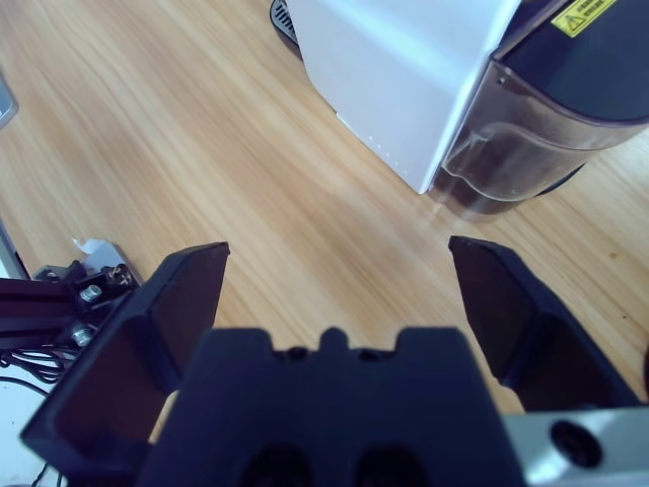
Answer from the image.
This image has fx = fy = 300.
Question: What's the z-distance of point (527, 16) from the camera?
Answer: 12.7 centimeters or so.

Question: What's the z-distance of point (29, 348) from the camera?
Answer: 24.8 centimeters or so.

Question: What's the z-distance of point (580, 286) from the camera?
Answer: 26.4 centimeters or so.

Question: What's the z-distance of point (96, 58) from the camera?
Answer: 37.5 centimeters or so.

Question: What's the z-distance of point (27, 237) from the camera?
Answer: 34.9 centimeters or so.

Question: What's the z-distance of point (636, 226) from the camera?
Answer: 26.5 centimeters or so.

